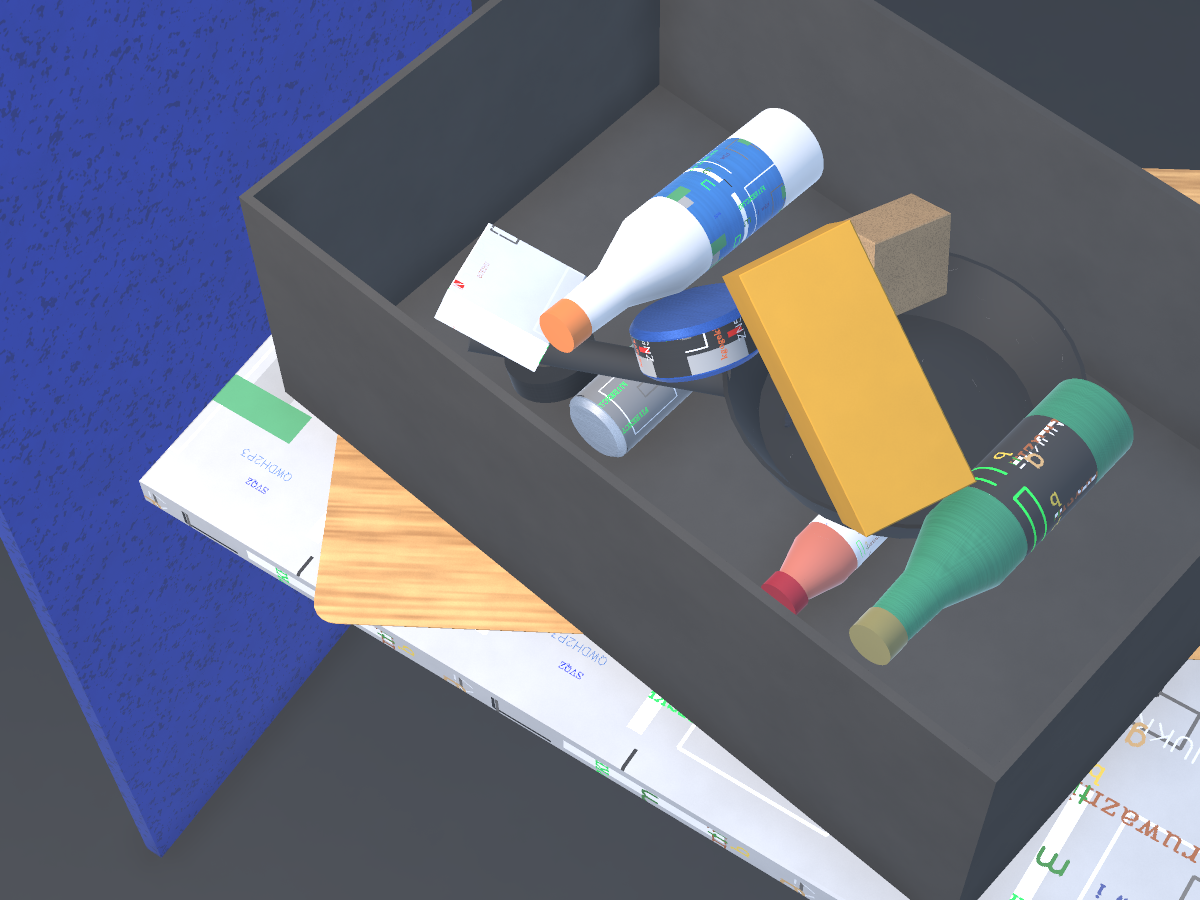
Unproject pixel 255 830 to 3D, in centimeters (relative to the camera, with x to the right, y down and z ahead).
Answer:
(-36.6, 40.4, 240.2)

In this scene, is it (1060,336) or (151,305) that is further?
(151,305)

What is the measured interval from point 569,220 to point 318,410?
24.9cm

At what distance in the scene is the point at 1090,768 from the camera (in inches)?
56.88

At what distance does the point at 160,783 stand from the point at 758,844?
103.0cm

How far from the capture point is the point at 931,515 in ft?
4.46

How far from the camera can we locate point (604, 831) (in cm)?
239.5

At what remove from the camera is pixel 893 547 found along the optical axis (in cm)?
153.9

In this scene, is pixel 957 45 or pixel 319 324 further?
pixel 957 45

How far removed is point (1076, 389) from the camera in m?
1.41

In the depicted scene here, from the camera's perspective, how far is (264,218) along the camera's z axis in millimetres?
1429

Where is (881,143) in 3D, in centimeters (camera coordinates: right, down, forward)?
(20.0, -21.8, 160.8)

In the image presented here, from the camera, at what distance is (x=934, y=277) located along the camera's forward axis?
151.8 cm

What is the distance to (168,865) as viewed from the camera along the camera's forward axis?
2.38 meters

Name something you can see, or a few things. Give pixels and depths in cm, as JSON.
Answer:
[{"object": "can", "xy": [691, 335], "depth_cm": 140.7}, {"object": "box", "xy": [907, 249], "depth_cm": 148.9}]

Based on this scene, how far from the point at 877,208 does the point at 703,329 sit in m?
0.18

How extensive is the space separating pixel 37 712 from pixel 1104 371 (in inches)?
53.49

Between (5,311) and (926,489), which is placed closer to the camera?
(926,489)
